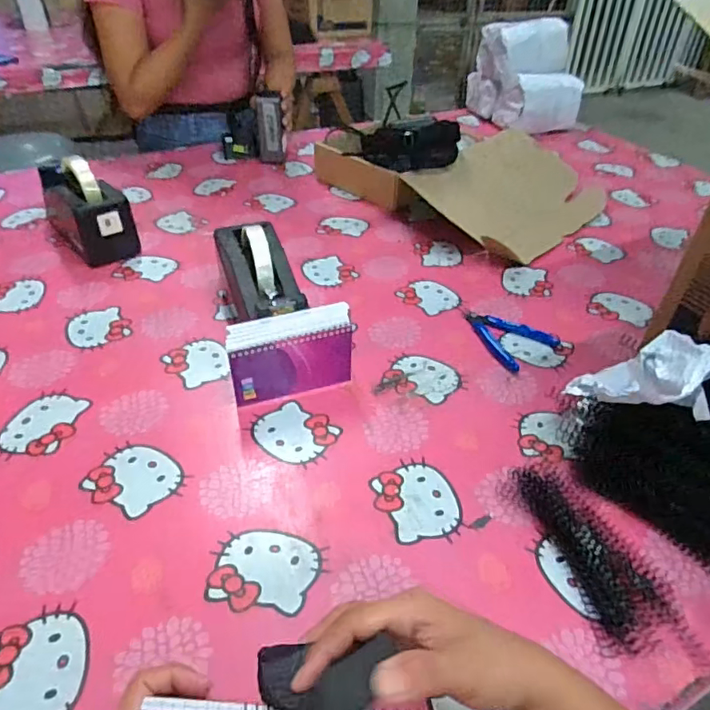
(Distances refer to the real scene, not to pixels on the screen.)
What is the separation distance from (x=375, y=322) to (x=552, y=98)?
0.847m

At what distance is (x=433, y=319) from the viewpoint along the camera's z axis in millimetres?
700

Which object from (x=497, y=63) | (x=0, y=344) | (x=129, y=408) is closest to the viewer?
(x=129, y=408)

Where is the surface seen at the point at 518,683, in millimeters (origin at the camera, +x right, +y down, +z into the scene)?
(85, 172, 279)

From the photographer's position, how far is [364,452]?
53.1 cm

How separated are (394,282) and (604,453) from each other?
0.376 meters

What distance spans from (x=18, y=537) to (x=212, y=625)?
191 mm

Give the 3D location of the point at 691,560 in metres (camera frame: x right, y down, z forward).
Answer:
(0.284, 0.174, 0.451)

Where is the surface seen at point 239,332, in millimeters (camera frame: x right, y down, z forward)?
(-117, -23, 540)

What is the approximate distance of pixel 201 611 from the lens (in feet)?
1.346

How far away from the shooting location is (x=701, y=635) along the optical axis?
39.8cm

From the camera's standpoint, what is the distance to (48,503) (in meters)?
0.478

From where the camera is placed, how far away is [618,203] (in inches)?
39.51

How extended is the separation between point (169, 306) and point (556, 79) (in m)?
1.012

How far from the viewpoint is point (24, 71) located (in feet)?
5.575

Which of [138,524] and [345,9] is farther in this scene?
[345,9]

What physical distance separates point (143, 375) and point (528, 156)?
0.799m

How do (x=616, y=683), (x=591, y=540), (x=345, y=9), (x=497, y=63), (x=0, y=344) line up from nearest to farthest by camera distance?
(x=616, y=683) → (x=591, y=540) → (x=0, y=344) → (x=497, y=63) → (x=345, y=9)

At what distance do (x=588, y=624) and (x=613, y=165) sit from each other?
1018 millimetres

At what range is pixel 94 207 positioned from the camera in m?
0.734

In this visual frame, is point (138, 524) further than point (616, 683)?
Yes

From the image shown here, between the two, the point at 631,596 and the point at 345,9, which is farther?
the point at 345,9

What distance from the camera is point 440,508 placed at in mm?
485
